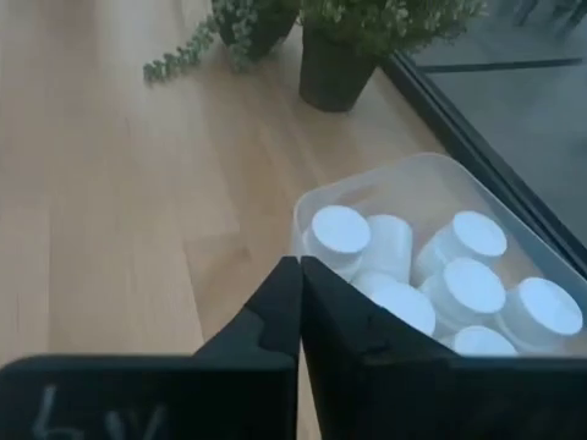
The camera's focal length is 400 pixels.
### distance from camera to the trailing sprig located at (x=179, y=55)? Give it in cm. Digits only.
42.5

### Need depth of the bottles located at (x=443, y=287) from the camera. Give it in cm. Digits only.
23.9

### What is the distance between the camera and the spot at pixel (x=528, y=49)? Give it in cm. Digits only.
272.1

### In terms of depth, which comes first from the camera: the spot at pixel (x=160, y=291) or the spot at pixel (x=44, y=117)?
spot at pixel (x=160, y=291)

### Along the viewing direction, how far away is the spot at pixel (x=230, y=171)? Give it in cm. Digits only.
35.1

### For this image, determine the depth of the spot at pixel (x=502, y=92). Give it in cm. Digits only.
232.7

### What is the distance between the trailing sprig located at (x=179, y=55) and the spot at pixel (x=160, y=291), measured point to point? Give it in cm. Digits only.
27.9

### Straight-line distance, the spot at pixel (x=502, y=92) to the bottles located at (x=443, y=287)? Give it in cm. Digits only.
246.8

